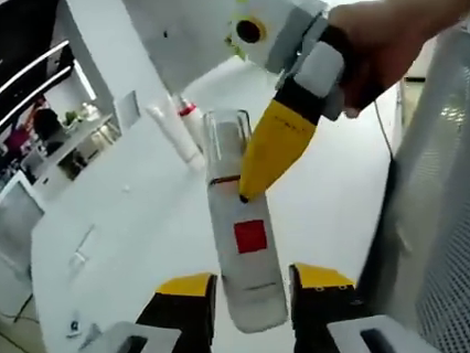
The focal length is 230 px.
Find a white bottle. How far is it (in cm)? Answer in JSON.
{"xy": [247, 255], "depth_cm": 10.4}
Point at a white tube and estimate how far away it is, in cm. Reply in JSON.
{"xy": [167, 127], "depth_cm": 44.0}
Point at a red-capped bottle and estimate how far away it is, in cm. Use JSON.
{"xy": [192, 118], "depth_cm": 47.1}
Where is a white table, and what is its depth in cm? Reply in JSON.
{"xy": [150, 215], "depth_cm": 43.7}
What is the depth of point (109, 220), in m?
0.483
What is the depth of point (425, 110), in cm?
21.7
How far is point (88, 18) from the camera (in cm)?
192.4
